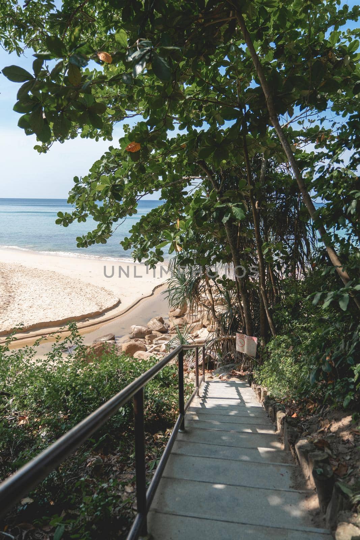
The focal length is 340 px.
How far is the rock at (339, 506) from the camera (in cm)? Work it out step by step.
Edges: (343, 491), (331, 530)
Real size ≈ 16.7 cm
Size in pixels = √((343 − 331)² + (530 − 491)²) = 41 px
Distance = focal length × real size ÷ size in pixels = 340 × 16.7 ÷ 41 = 138.5 cm
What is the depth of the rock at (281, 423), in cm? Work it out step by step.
Edges: (282, 411), (280, 435)
Real size ≈ 19.0 cm
Size in pixels = √((282 − 280)² + (435 − 411)²) = 24 px
Distance = focal length × real size ÷ size in pixels = 340 × 19.0 ÷ 24 = 269.2 cm
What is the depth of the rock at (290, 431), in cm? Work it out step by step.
Edges: (289, 417), (289, 451)
Real size ≈ 22.2 cm
Size in pixels = 451 − 417 = 34 px
Distance = focal length × real size ÷ size in pixels = 340 × 22.2 ÷ 34 = 222.0 cm
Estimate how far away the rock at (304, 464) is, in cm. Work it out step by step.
Edges: (301, 438), (313, 488)
Real size ≈ 28.4 cm
Size in pixels = √((313 − 301)² + (488 − 438)²) = 51 px
Distance = focal length × real size ÷ size in pixels = 340 × 28.4 ÷ 51 = 189.3 cm
